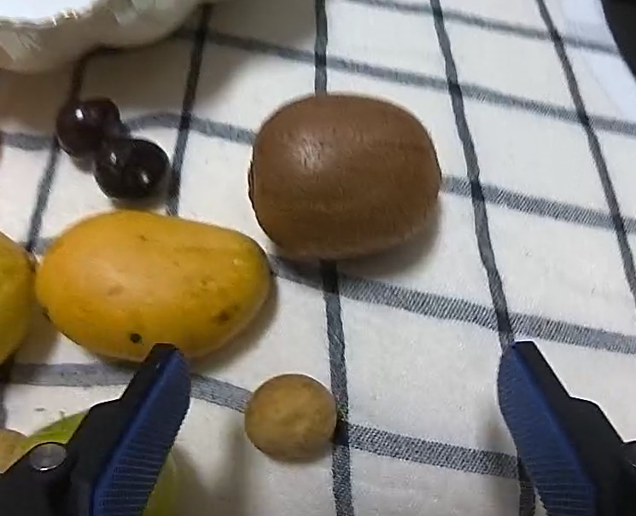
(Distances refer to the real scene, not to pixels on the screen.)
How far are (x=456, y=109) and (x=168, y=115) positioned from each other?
126 mm

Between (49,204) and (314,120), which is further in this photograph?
(49,204)

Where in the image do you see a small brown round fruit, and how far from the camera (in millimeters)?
(293,416), 145 millimeters

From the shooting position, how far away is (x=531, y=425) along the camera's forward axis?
96mm

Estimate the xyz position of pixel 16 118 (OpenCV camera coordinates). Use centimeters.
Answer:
(-14.8, -6.4, 22.0)

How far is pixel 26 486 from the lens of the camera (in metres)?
0.071

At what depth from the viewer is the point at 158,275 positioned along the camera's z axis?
15.1 cm

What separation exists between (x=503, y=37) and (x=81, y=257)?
0.712 ft

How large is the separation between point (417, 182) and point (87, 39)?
0.473ft

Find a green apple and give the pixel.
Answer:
(156, 510)

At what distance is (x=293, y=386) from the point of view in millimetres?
150

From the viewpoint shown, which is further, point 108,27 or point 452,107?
point 452,107

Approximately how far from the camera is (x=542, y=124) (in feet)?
0.701

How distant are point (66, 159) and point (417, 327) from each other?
16.2 cm

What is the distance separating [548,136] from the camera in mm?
211

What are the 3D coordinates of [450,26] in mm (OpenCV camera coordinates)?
(66, -115, 240)

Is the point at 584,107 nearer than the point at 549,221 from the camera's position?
No

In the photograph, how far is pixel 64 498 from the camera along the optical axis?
0.241 ft

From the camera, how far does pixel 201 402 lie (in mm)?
168
